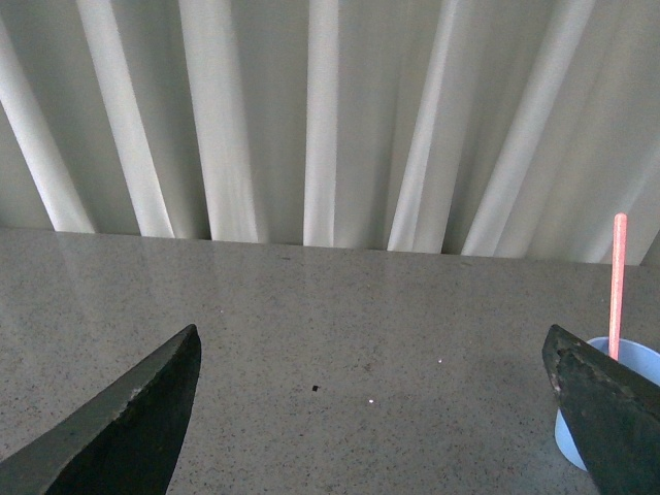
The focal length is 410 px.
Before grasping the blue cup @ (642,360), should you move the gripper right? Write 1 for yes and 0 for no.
1
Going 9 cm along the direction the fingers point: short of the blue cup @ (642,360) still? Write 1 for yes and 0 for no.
1
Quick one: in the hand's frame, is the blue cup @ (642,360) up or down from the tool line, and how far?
17.7 cm down
